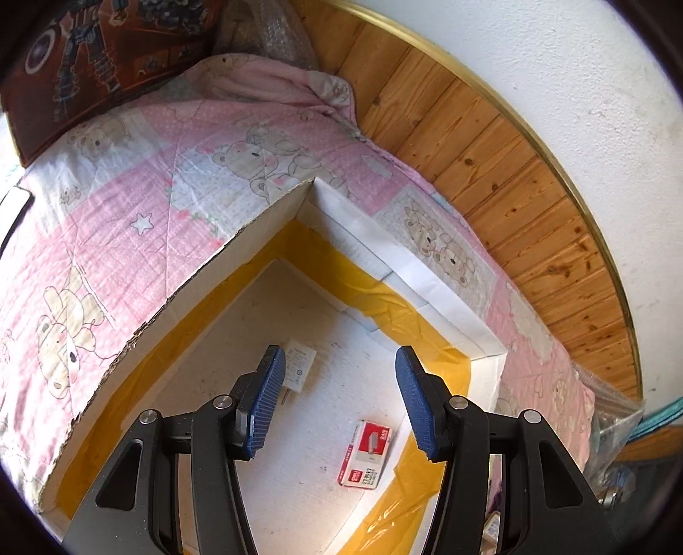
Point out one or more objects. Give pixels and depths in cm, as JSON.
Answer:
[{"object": "white cardboard box", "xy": [273, 213], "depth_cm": 15.8}, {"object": "white plug charger", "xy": [298, 363], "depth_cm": 21.9}]

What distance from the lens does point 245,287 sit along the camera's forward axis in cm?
23.7

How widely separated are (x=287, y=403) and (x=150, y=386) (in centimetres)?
12.2

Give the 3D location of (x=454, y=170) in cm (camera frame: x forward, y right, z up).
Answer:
(41.4, 21.2, 20.4)

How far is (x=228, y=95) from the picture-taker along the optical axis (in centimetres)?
34.0

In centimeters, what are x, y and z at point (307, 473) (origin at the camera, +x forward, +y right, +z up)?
(19.6, -2.8, -17.5)

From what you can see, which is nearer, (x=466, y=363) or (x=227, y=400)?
(x=227, y=400)

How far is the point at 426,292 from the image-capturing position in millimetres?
195

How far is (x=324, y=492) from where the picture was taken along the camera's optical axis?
193 mm

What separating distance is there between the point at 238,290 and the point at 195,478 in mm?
196

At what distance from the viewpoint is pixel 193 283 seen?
11.7 cm

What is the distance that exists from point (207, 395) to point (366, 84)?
20.33 inches

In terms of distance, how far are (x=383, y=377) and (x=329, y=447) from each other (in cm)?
9.5

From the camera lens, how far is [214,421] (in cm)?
6.5

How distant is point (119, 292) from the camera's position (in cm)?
18.8

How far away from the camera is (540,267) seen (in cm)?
43.2

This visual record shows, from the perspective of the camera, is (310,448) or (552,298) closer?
(310,448)

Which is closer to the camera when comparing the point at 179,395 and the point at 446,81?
the point at 179,395
